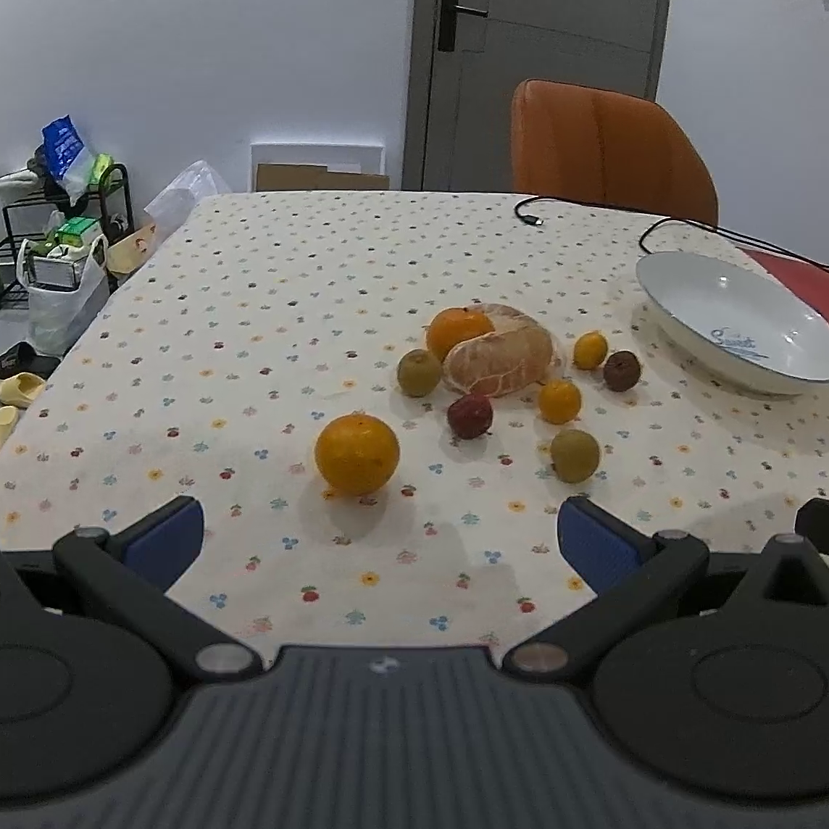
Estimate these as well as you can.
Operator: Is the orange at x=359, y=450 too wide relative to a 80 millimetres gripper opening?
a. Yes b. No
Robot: b. No
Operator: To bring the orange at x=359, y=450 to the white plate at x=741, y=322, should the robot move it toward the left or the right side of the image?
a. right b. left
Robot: a. right
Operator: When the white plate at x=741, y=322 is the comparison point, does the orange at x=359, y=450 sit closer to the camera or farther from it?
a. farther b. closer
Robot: b. closer
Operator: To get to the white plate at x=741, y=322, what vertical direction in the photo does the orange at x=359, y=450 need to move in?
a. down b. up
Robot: b. up
